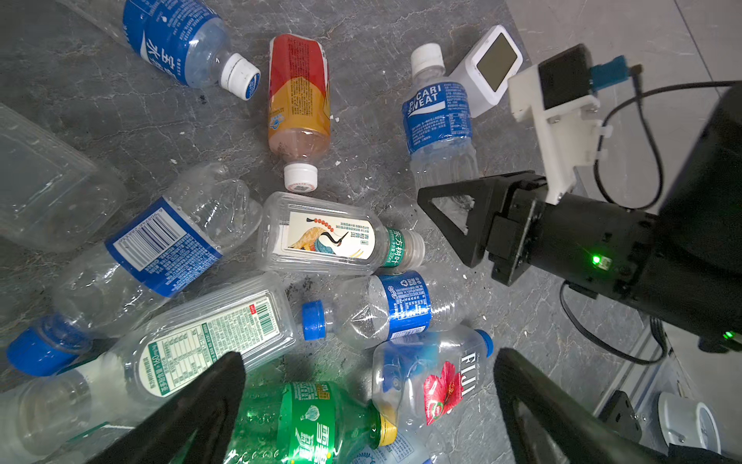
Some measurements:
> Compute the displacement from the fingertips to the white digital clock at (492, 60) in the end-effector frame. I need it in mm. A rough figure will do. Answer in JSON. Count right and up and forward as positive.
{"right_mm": 186, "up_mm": 113, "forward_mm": 382}
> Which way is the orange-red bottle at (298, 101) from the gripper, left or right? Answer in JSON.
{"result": "left"}
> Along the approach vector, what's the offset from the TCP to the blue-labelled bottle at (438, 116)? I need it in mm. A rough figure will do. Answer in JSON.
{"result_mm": 198}
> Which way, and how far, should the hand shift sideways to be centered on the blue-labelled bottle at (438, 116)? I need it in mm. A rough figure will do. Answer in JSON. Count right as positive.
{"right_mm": 67}
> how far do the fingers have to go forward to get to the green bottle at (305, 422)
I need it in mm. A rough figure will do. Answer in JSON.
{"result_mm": 42}
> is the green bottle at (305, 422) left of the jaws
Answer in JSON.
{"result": true}
